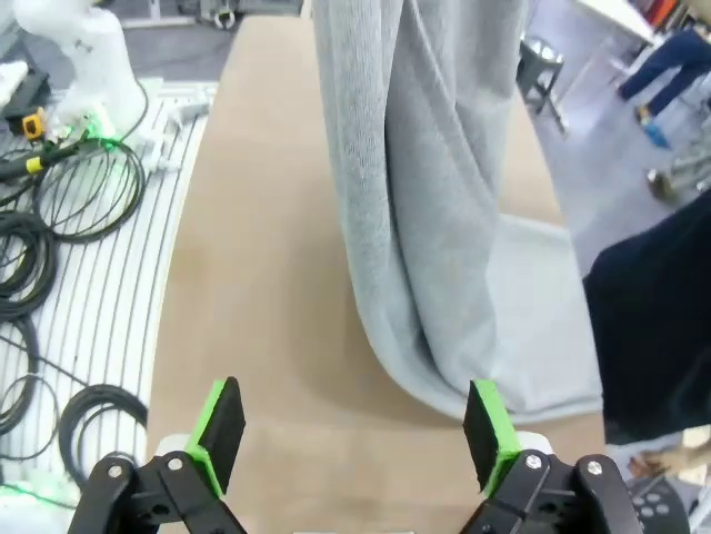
> Depth-wise, how much farther is the spot at pixel 164,216 than the spot at pixel 330,243?
5.1 in.
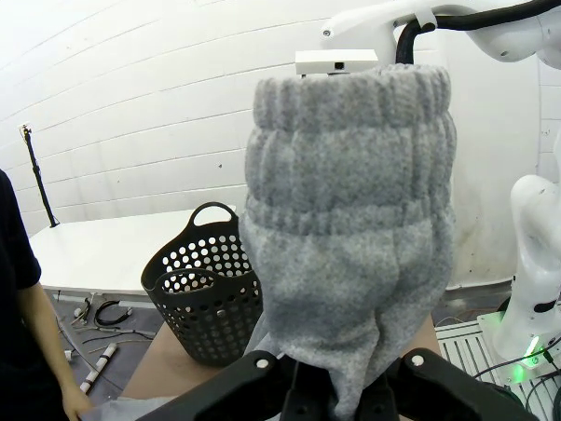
> Depth-wise, how much farther is the spot at pixel 108,135 than the spot at pixel 307,235?
66.4 in.
